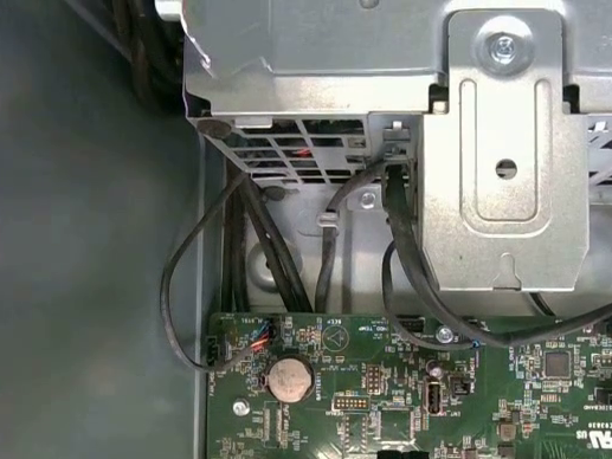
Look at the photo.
### Does a 0.04 meters opening suffice to grasp the coin battery near <290, 380> across its width? Write 1 for yes and 0 for no.
1

